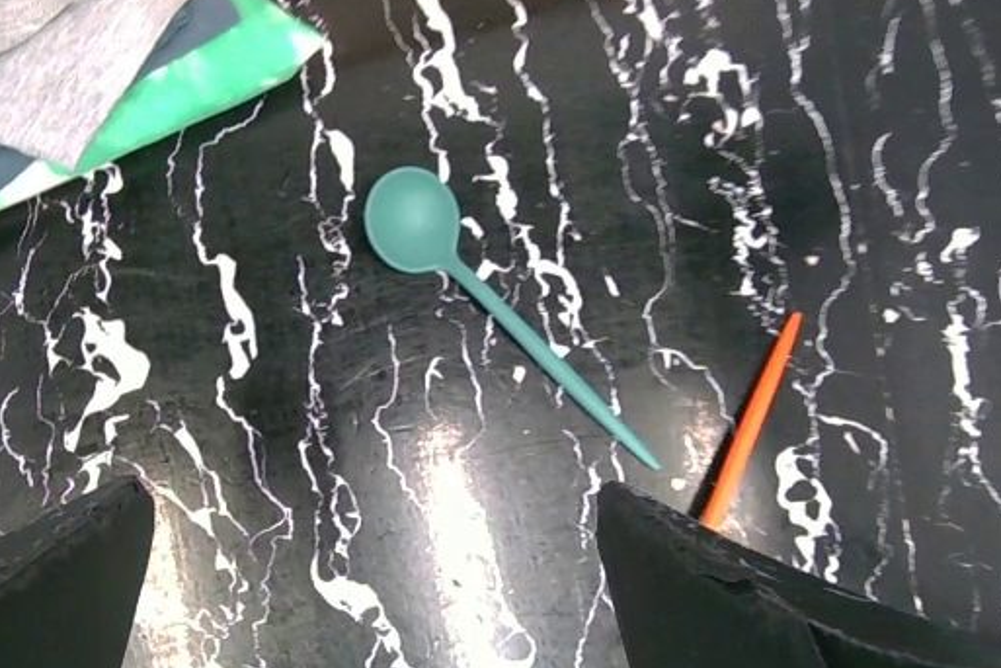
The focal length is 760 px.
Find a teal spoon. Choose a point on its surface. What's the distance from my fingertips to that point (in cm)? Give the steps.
Where the fingertips would meet: at (379, 498), depth ≈ 14.9 cm
Teal spoon: at (410, 211), depth ≈ 32.0 cm
Ahead = object depth - fingertip depth = 32.0 - 14.9 = 17.1 cm
Right of the fingertips ≈ 1.1 cm
Down from the fingertips ≈ -9.8 cm
Distance = √(ahead² + right² + down²) = √(17.1² + 1.1² + (-9.8)²) = 19.7 cm
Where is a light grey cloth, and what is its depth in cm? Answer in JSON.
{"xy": [10, 30], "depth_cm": 26.1}
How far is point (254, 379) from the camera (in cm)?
32.2
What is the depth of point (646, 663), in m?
0.124
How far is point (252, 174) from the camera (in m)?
0.325
